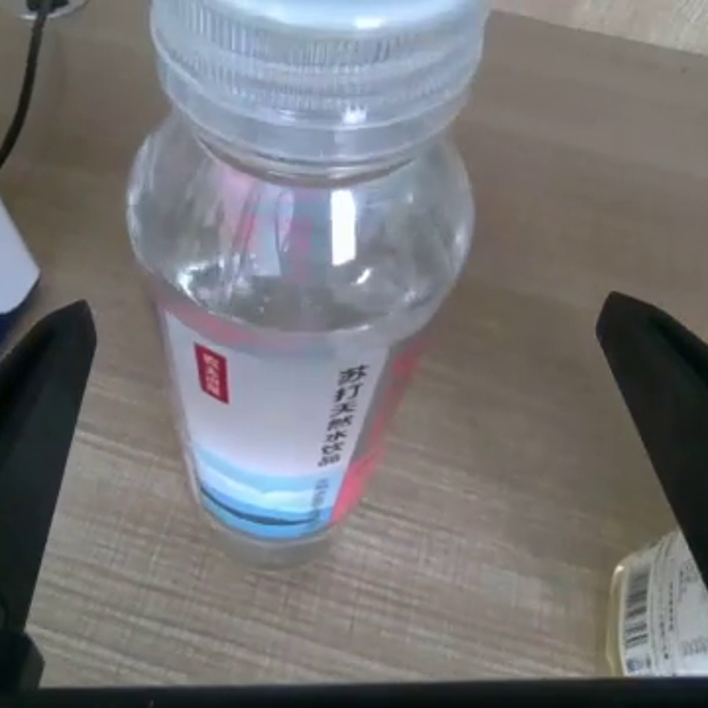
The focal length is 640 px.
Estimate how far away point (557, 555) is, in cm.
22.6
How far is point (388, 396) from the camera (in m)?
0.114
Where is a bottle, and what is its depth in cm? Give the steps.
Position in the image: (305, 394)
Opposite edges: (135, 255), (457, 279)
Size in pixels = √((457 − 135)² + (279 − 255)²) = 323 px
Real size ≈ 4.8 cm
Distance from the camera = focal length × real size / size in pixels = 640 × 4.8 / 323 = 9.5 cm
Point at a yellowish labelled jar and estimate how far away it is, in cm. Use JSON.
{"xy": [673, 594], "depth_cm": 18.1}
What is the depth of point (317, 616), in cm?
21.1
